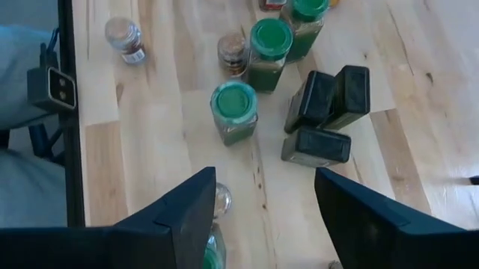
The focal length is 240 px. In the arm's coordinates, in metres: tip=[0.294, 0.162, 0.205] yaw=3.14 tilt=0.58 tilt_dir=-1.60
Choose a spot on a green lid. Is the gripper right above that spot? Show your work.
Green lid: pixel (272, 33)
Going straight down, the gripper lands at: (249, 185)
Offset right in the picture ~ 0.021 m
Offset up in the picture ~ 0.154 m
Picture right, in the arm's axes = (cos(yaw), sin(yaw)) = (cos(3.14), sin(3.14)) = (-1.000, 0.002)
Picture up, in the arm's axes = (-sin(yaw), cos(yaw)) = (-0.002, -1.000)
Move = offset right * picture right + offset up * picture up = 0.021 * (-1.000, 0.002) + 0.154 * (-0.002, -1.000) = (-0.021, -0.154) m
Goal = tip + move = (0.294, 0.162) + (-0.021, -0.154) = (0.273, 0.008) m
Distance to move = sqrt((-0.021)**2 + (-0.154)**2) = 0.155 m
Lined up (within 0.02 m)? 0.155 >= 0.02, so no
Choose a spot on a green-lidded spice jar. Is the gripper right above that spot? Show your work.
Green-lidded spice jar: pixel (303, 12)
Going straight down, the gripper lands at: (249, 185)
Offset right in the picture ~ 0.055 m
Offset up in the picture ~ 0.182 m
Picture right, in the arm's axes = (cos(yaw), sin(yaw)) = (cos(3.14), sin(3.14)) = (-1.000, 0.002)
Picture up, in the arm's axes = (-sin(yaw), cos(yaw)) = (-0.002, -1.000)
Move = offset right * picture right + offset up * picture up = 0.055 * (-1.000, 0.002) + 0.182 * (-0.002, -1.000) = (-0.055, -0.182) m
Goal = tip + move = (0.294, 0.162) + (-0.055, -0.182) = (0.239, -0.020) m
Distance to move = sqrt((-0.055)**2 + (-0.182)**2) = 0.190 m
Lined up (within 0.02 m)? 0.190 >= 0.02, so no
